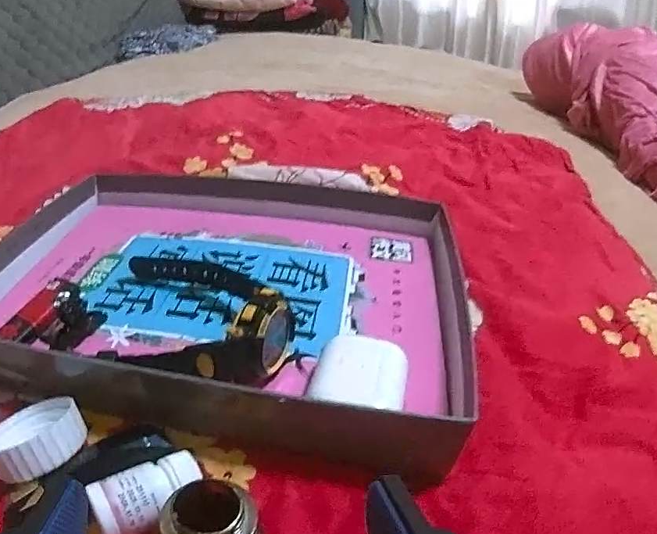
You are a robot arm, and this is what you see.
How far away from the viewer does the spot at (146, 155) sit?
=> ~472 mm
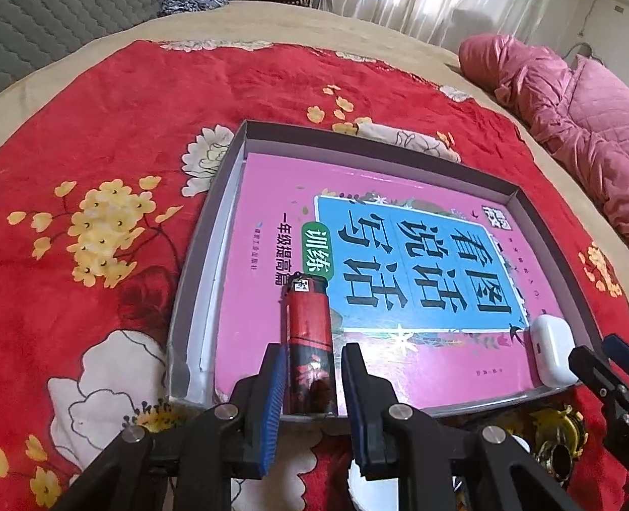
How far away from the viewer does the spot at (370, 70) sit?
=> ~496 mm
